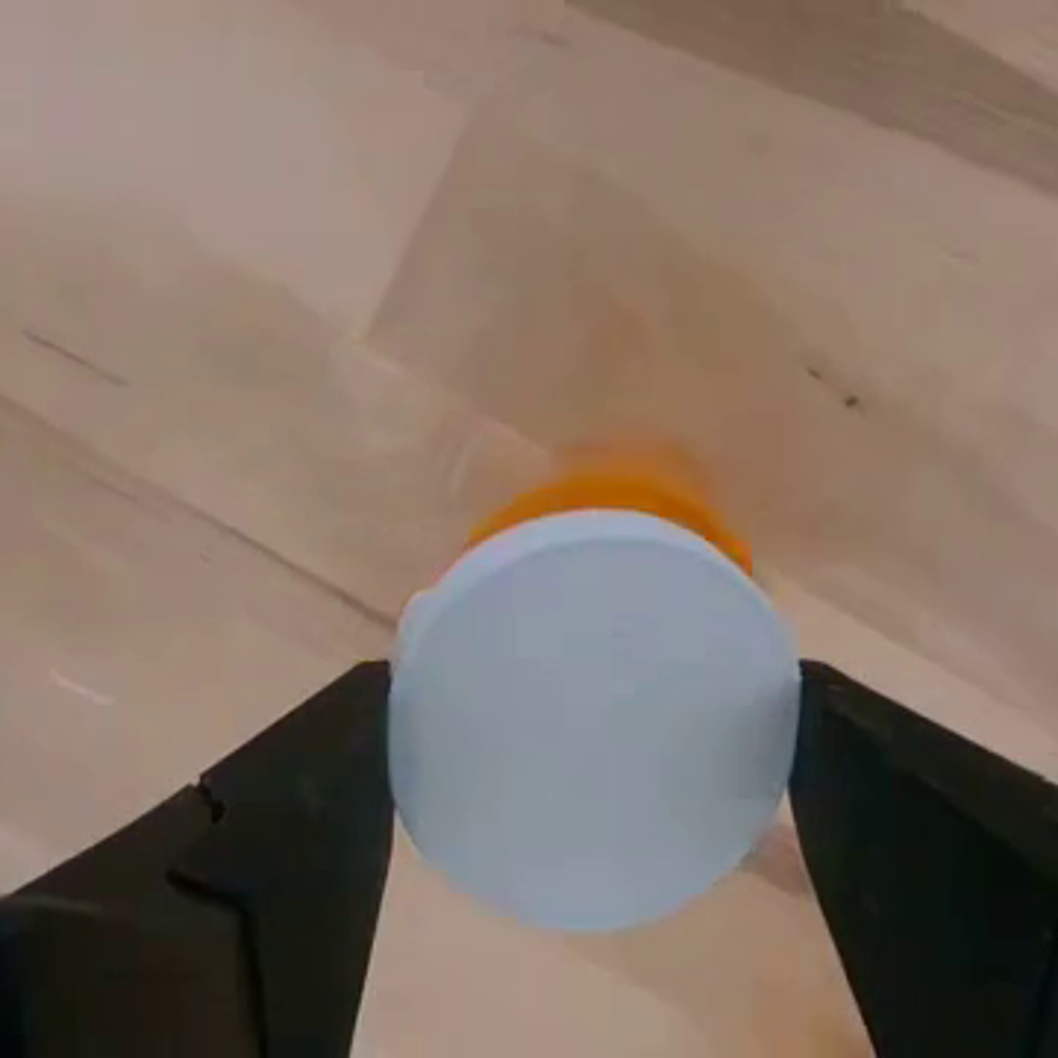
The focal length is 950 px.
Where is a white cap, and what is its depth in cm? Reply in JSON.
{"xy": [592, 709], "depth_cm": 10.1}
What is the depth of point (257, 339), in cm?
18.3
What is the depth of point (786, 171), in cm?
16.4
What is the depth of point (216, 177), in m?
0.178
